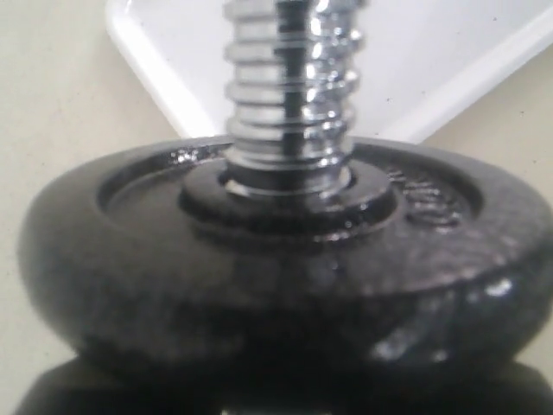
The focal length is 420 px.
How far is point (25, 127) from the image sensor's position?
29.0 cm

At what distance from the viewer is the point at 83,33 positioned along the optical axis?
11.91 inches

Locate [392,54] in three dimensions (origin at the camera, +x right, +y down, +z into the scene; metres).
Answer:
(0.073, -0.083, 0.264)

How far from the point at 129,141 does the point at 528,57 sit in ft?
0.81

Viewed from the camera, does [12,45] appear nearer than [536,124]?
No

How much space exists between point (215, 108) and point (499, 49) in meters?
0.17

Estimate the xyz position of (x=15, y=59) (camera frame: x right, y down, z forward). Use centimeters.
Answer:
(-18.4, -9.2, 30.6)

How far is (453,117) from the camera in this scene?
0.813ft

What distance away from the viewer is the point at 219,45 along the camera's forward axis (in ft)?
0.93

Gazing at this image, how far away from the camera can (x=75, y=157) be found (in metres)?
0.28

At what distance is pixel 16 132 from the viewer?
289 mm

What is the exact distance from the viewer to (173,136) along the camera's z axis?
0.888ft

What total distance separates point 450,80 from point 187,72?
0.17m

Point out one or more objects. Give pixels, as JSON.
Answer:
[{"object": "threaded rod", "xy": [289, 86]}]

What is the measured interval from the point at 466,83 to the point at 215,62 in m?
0.16

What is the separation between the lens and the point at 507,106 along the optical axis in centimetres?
24.5
